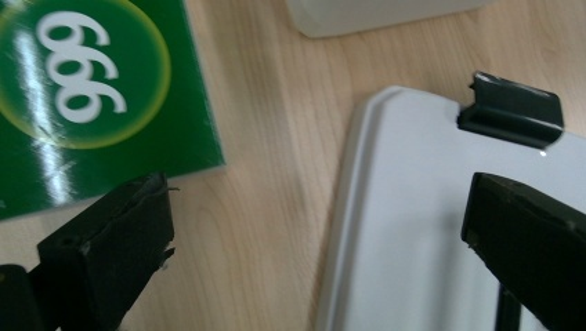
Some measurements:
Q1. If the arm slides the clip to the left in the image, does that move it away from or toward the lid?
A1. toward

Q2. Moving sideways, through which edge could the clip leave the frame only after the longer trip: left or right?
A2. left

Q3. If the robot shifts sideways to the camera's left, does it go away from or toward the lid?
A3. away from

